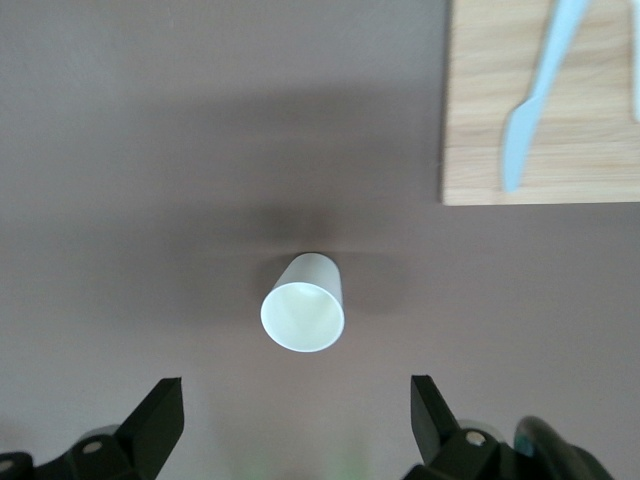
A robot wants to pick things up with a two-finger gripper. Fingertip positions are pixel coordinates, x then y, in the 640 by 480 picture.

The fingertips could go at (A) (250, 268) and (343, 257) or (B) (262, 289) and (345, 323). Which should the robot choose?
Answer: B

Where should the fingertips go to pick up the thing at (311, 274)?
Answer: [[262, 289], [351, 313]]

